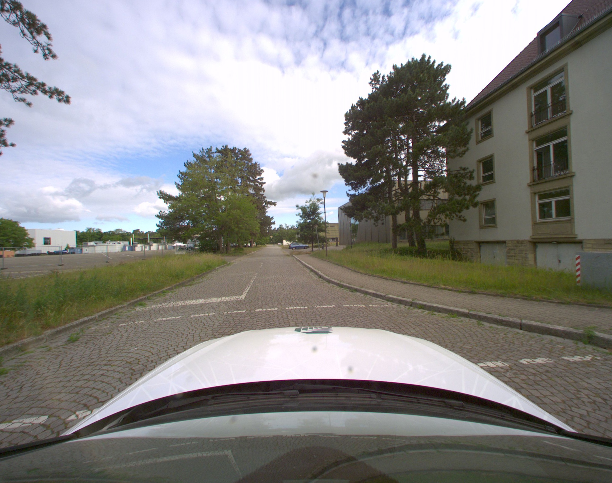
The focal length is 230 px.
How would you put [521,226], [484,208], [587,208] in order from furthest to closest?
[484,208]
[521,226]
[587,208]

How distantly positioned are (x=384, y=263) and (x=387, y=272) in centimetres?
61

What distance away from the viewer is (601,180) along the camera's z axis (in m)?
11.9

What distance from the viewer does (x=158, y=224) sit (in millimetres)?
36668

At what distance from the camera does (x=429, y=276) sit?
307 inches

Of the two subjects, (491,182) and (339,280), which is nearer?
(339,280)

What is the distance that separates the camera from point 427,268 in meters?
7.91

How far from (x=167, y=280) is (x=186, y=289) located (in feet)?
4.65

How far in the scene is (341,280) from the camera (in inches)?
352

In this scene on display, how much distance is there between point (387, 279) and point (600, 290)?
4.93 metres

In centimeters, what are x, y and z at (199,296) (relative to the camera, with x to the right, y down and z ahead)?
(-346, 174, 713)

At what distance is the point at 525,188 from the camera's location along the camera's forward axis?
15.6m

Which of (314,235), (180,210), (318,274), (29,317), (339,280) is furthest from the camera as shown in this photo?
(180,210)

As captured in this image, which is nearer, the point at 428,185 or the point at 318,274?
the point at 318,274

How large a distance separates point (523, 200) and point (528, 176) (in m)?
1.60

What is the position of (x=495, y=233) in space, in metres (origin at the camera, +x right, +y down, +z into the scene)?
(14.45, -0.50, 17.87)

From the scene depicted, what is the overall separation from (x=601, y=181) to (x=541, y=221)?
3.33 metres

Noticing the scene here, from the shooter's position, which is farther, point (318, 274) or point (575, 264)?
point (318, 274)

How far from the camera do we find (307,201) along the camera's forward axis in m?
31.0

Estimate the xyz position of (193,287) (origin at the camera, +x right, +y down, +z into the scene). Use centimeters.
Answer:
(-457, 184, 897)

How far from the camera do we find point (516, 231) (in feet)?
53.6

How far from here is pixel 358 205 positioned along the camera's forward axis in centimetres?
1988

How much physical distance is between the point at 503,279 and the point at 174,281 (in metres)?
11.6
